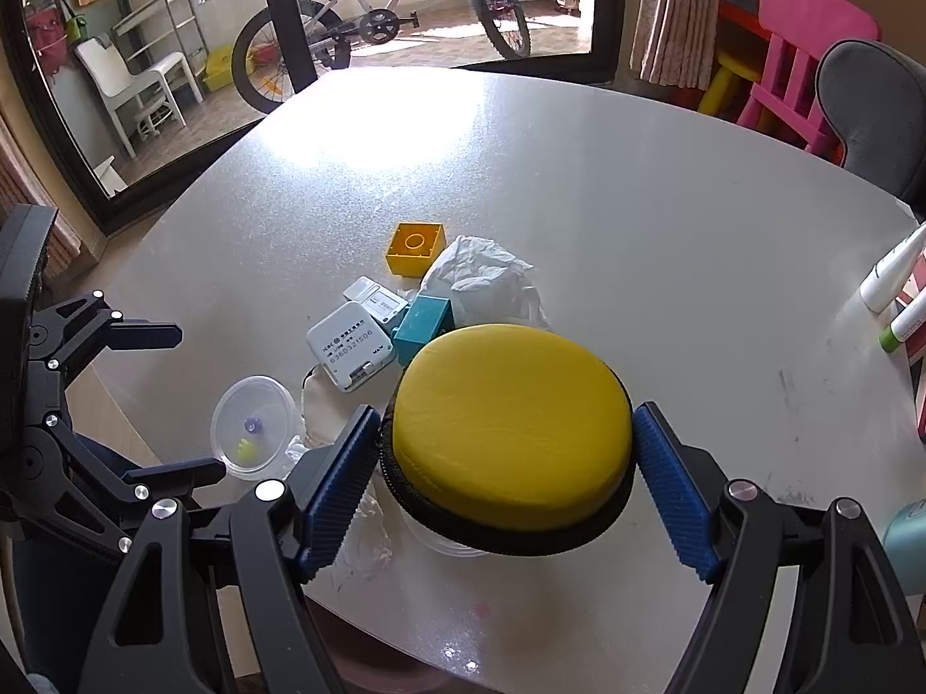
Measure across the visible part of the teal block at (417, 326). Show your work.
Physical size ≈ 3.5 cm
Endpoints: (393, 346), (449, 302)
Apparent size = √((449 − 393)² + (346 − 302)²) = 71 px
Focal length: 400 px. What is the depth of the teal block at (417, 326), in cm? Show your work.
Depth = focal length × physical size ÷ apparent size = 400 × 3.5 ÷ 71 = 19.7 cm
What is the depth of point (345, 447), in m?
0.09
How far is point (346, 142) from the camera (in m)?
0.38
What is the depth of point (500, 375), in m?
0.12
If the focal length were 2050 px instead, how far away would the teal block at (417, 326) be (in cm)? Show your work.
Depth = focal length × physical size ÷ apparent size = 2050 × 3.5 ÷ 71 = 101.1 cm
